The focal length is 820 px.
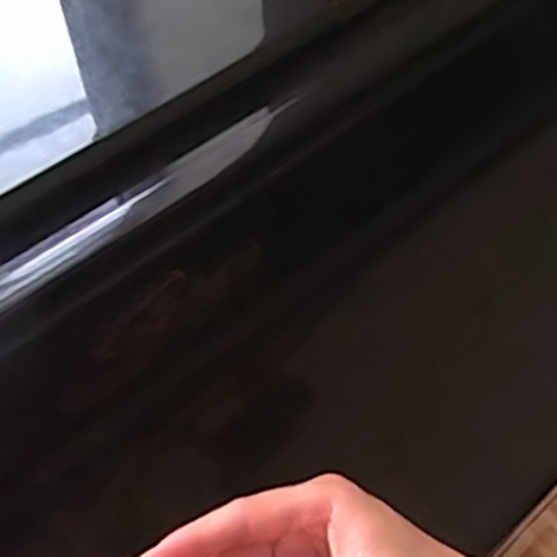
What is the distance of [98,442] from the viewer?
553 millimetres

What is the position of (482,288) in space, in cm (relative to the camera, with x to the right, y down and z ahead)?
(19.7, 1.0, 77.8)

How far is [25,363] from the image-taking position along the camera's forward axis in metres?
0.400

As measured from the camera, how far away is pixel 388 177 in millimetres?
637

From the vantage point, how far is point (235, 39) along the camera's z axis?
859 millimetres

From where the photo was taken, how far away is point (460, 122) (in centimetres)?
61.8

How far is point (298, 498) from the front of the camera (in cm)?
34.7

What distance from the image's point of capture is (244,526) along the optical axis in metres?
0.335

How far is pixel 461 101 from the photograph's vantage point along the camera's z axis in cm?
60.4

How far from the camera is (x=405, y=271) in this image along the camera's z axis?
0.756 m
